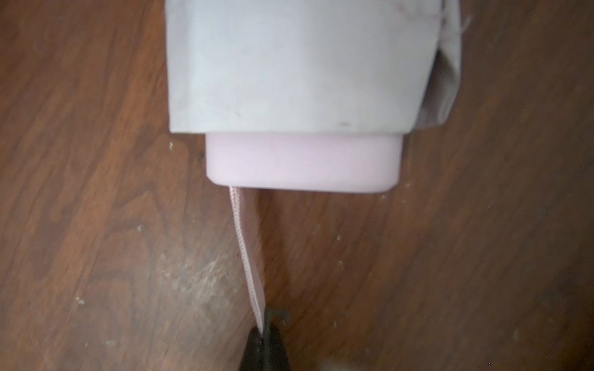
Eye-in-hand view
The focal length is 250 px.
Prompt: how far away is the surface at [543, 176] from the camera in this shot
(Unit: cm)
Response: 9 cm.

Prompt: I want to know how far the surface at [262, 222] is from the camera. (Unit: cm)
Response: 9 cm.

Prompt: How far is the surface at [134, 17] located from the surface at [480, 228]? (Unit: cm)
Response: 14 cm.

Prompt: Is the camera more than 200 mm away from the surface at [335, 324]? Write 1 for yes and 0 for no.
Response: 0

